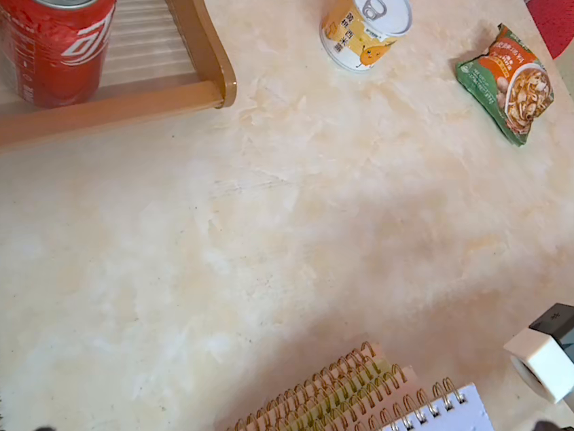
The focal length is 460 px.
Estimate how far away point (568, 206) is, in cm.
57.3
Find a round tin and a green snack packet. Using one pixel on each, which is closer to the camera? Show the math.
Round tin: pixel (369, 18), depth: about 43.8 cm
Green snack packet: pixel (505, 78), depth: about 55.9 cm
Compare the depths: 43.8 < 55.9
Closer: round tin
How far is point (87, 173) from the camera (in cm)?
32.9
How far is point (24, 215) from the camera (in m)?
0.301
